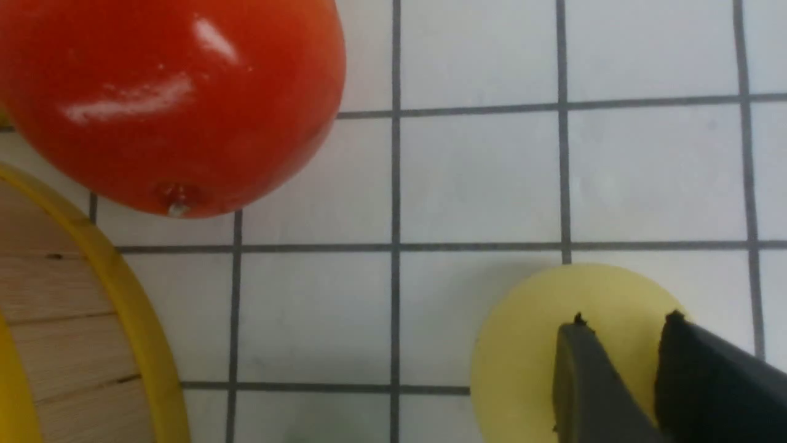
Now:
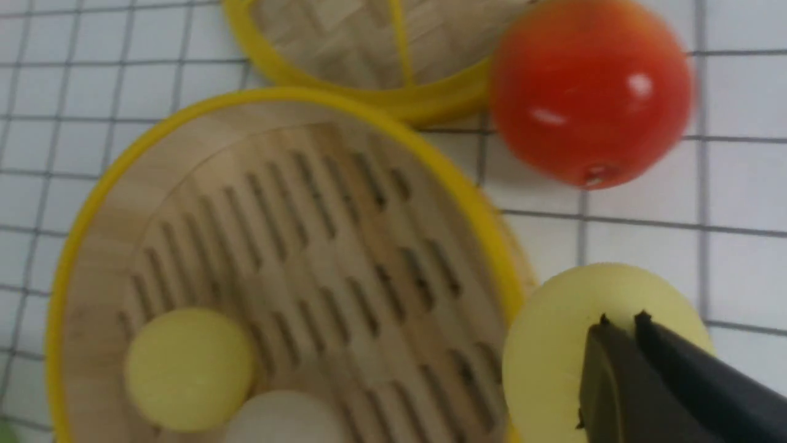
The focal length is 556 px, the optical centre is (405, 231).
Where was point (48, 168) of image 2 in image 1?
out of view
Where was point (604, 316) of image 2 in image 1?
on the gripper
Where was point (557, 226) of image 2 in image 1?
[202, 264]
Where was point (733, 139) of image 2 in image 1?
[427, 115]
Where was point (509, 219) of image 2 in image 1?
[133, 261]
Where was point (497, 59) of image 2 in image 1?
out of view
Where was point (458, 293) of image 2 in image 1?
hidden
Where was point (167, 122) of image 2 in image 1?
out of view
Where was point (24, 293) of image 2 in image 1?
out of view
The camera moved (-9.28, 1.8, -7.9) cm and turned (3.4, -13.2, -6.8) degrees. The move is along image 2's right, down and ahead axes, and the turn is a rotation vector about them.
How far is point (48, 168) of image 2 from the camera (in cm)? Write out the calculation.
In image 1: out of view, so can't triangulate
Depth by eye ≈ 37.0 cm
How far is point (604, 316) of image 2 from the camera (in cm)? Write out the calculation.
In image 1: it moves with the camera, so can't triangulate
Depth by eye ≈ 10.9 cm
